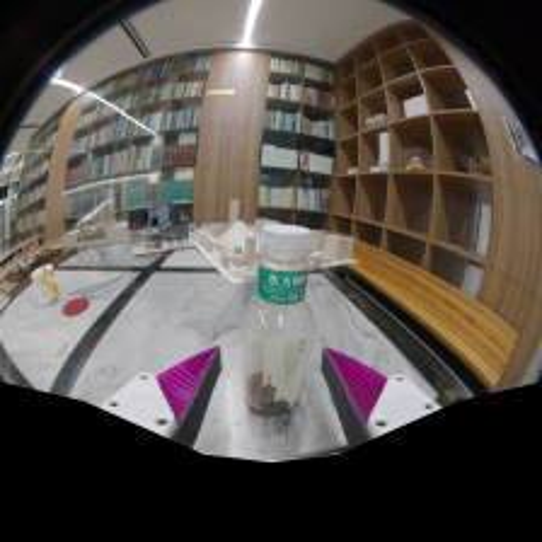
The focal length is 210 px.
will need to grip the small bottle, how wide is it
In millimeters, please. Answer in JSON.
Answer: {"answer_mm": 57}
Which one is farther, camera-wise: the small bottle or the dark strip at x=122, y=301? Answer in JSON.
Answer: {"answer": "dark strip"}
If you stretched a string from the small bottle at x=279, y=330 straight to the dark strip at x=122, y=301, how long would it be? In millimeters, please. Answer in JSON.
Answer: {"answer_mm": 435}
